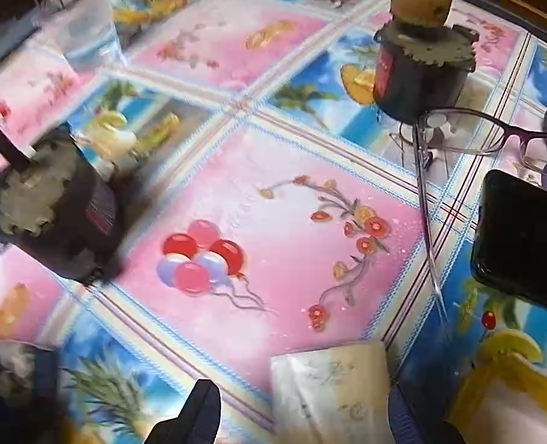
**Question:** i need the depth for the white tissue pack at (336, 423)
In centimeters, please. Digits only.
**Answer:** 12.5

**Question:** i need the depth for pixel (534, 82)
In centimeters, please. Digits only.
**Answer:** 25.2

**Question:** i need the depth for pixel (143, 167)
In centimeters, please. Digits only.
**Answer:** 22.5

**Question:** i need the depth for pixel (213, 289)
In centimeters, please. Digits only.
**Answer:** 17.9

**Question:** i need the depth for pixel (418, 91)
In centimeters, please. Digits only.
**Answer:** 19.8

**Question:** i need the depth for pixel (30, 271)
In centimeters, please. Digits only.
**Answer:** 19.8

